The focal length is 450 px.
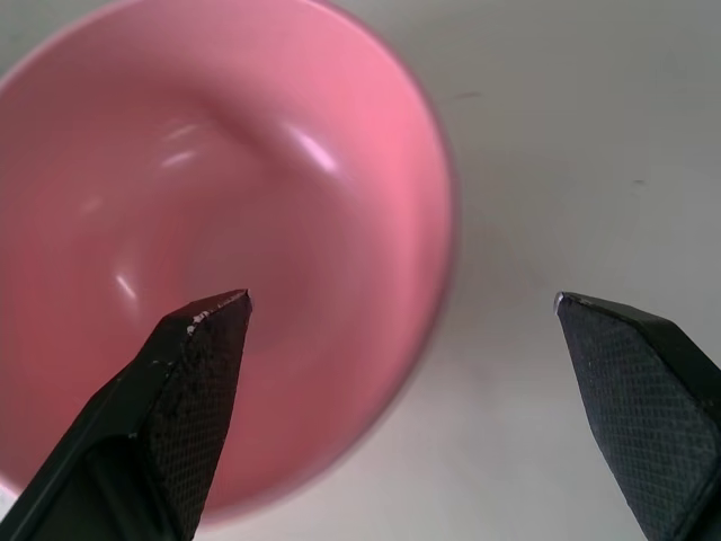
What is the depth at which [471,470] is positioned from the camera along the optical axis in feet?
0.38

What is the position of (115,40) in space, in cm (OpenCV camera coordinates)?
(-6.4, -6.2, 11.6)

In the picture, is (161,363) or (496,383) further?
(496,383)

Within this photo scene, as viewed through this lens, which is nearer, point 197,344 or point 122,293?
point 197,344

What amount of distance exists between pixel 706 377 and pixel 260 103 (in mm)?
128

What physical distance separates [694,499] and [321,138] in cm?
12.3

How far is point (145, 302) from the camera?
0.15m

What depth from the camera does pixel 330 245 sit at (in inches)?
5.64

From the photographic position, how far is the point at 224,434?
0.08 metres

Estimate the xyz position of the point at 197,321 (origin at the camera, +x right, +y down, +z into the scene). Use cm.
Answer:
(-2.6, 0.8, 7.3)

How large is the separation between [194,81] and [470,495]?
0.14m

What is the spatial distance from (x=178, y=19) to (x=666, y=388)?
5.23 inches

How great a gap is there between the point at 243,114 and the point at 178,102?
20 millimetres

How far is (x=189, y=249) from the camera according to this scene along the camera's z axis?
0.493 ft

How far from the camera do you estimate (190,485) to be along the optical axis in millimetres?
67

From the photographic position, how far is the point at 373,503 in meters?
0.11

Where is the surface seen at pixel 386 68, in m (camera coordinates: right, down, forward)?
(0.007, -0.051, 0.109)

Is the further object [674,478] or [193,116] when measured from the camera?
[193,116]

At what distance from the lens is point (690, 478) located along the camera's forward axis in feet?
0.20

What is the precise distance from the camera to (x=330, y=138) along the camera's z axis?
13.8 centimetres
